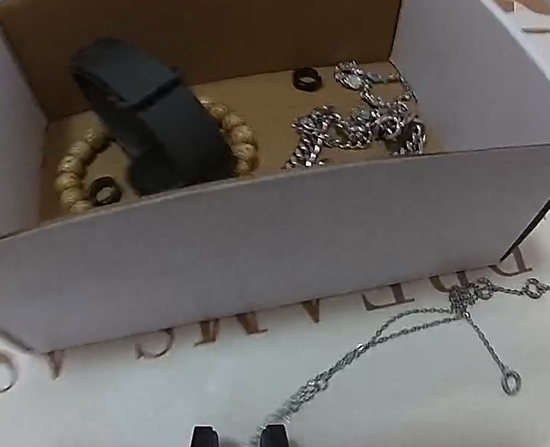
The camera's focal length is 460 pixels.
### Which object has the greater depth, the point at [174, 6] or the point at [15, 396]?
the point at [174, 6]

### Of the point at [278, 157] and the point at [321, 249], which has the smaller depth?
the point at [321, 249]

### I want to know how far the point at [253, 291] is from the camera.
approx. 133 millimeters

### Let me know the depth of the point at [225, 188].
approx. 89 millimeters

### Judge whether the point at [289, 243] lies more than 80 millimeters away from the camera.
yes

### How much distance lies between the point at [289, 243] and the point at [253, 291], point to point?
approx. 27 millimeters

